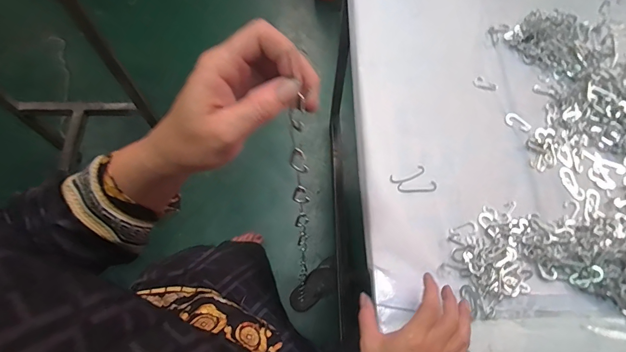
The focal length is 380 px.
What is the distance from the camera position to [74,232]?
0.30 meters

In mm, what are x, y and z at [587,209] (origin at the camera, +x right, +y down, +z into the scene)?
(377, 46, 520)

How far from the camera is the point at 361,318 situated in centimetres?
42.6

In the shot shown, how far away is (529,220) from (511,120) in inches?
6.31

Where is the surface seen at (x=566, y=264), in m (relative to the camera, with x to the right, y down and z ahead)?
(0.320, 0.111, 0.478)

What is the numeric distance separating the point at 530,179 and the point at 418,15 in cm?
34.1

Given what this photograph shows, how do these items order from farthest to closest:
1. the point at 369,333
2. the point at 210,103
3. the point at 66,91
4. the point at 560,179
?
the point at 66,91, the point at 560,179, the point at 369,333, the point at 210,103

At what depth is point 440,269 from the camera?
0.48 m

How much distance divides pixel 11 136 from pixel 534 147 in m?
1.41

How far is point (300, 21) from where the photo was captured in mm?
1767

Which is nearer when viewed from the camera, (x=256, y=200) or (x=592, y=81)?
(x=592, y=81)

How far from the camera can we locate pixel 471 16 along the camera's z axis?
2.212ft

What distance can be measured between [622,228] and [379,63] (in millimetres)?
413

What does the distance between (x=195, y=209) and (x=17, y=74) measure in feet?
3.27

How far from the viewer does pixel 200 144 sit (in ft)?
0.78

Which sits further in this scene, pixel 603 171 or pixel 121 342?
pixel 603 171

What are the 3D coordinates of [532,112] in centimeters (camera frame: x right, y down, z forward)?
(33.7, -9.8, 58.3)

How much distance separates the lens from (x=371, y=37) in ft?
2.10

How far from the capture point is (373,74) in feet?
2.00

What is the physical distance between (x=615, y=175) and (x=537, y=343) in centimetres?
27.4

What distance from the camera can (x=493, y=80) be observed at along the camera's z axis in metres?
0.61

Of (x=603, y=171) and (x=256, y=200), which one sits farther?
(x=256, y=200)

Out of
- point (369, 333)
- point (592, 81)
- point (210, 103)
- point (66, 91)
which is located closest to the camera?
point (210, 103)
